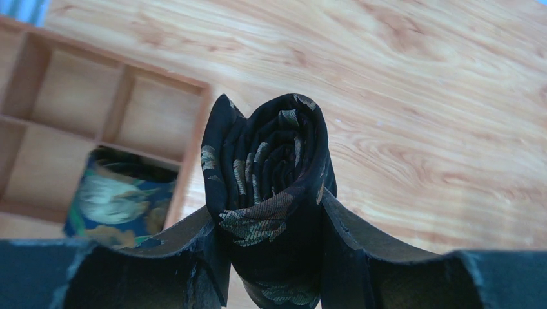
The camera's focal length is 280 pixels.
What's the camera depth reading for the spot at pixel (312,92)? 0.373 meters
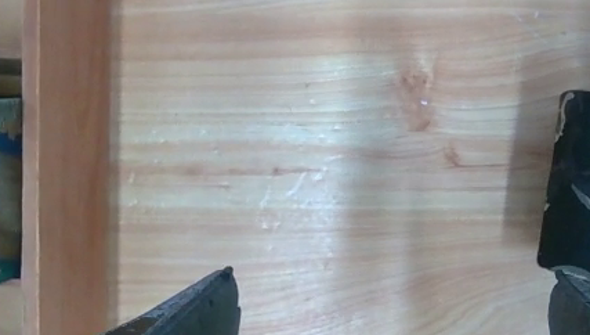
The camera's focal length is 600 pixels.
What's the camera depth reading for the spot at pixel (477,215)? 0.247 meters
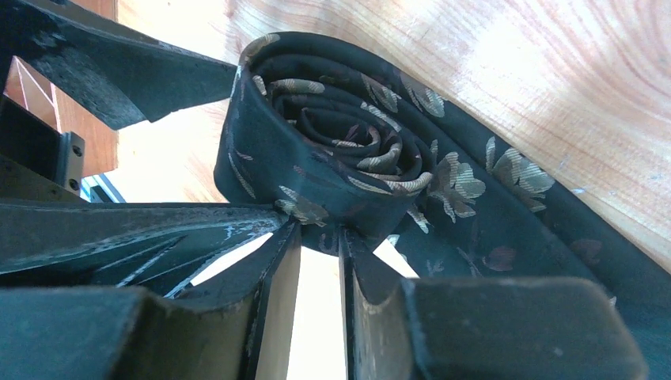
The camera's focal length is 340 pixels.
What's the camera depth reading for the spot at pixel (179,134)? 0.276 meters
